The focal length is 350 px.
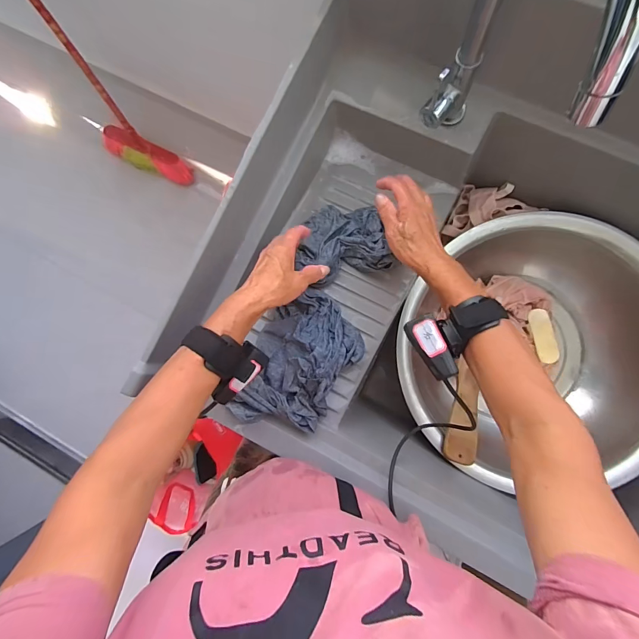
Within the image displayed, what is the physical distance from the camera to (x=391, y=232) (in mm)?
412

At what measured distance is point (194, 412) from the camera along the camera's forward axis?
0.317m

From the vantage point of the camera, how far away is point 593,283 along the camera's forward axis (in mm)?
599

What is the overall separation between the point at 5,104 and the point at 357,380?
2555 millimetres

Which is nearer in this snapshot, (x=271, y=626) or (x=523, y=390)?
(x=271, y=626)

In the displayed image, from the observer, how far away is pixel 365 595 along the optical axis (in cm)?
22.7

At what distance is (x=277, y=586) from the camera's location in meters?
0.234

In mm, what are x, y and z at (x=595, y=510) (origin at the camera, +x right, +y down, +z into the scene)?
(178, 123, 225)

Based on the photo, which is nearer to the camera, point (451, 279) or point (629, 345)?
point (451, 279)

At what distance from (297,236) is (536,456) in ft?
1.039

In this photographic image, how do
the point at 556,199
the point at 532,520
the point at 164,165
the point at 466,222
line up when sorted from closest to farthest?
the point at 532,520, the point at 466,222, the point at 556,199, the point at 164,165

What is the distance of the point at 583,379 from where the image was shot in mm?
616

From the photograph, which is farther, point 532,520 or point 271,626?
point 532,520

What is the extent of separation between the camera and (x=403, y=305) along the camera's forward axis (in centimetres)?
55.3

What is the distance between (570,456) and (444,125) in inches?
16.26

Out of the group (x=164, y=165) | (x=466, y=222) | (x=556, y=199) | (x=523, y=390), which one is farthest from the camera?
(x=164, y=165)

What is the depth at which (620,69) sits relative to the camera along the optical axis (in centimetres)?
19.5

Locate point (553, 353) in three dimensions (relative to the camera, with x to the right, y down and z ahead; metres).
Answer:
(0.386, 0.057, 0.578)

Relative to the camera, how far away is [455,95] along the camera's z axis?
0.408 m

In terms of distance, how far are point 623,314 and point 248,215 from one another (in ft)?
2.024

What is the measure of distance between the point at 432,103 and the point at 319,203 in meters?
0.193

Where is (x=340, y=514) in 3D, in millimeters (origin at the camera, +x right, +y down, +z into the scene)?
(21, 198, 354)

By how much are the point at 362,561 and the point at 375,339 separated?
0.275 meters
